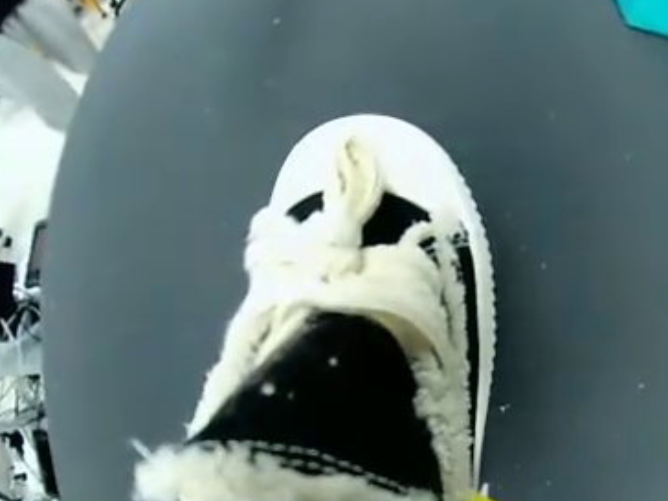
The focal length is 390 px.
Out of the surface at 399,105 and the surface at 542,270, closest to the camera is the surface at 542,270.
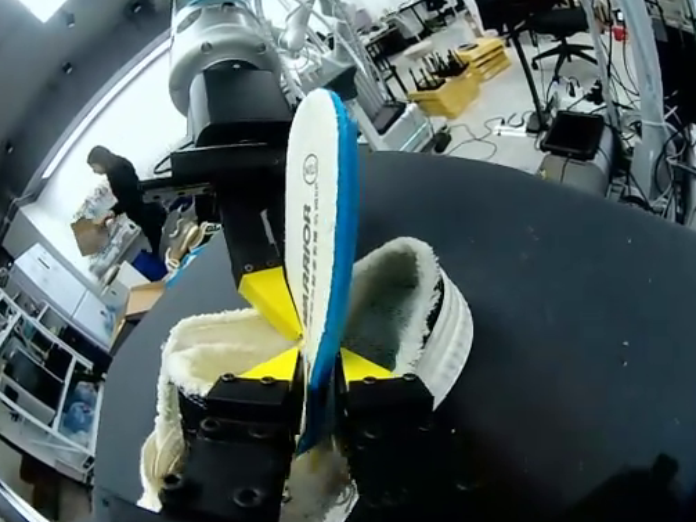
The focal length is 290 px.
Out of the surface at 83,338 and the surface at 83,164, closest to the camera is the surface at 83,338.
